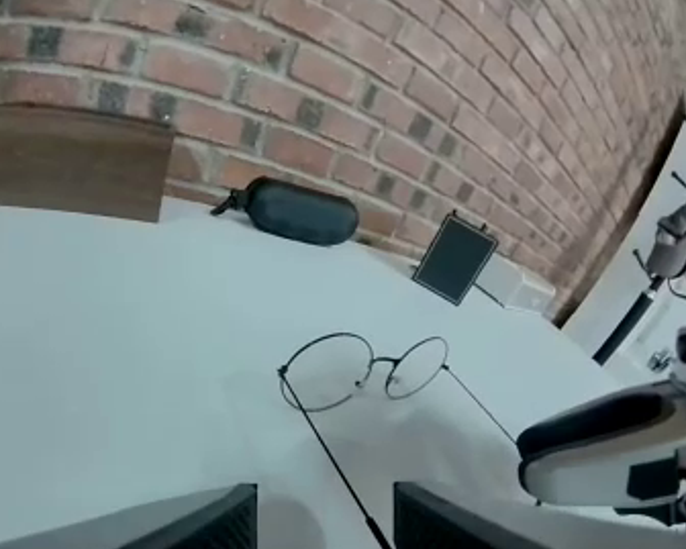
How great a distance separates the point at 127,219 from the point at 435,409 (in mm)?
347

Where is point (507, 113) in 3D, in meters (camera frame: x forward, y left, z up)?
(0.587, -0.335, 0.343)

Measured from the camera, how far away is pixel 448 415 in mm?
220

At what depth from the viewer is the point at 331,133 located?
0.468 m

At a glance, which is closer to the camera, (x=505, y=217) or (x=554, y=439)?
(x=554, y=439)

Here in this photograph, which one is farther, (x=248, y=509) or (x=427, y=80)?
(x=427, y=80)

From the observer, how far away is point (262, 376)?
0.177m

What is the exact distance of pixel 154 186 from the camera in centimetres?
28.4

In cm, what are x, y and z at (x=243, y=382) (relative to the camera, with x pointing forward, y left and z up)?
(16.6, 5.8, -6.2)

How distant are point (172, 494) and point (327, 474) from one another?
7.6cm

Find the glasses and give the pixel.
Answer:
(368,366)

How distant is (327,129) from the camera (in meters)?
0.462

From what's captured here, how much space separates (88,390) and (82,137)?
247mm

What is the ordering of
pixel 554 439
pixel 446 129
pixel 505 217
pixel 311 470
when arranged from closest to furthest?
pixel 311 470 → pixel 554 439 → pixel 446 129 → pixel 505 217

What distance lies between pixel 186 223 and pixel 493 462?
38.4 centimetres

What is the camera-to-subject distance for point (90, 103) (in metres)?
0.300

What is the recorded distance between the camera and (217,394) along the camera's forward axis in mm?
150

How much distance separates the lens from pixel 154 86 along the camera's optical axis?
1.086ft
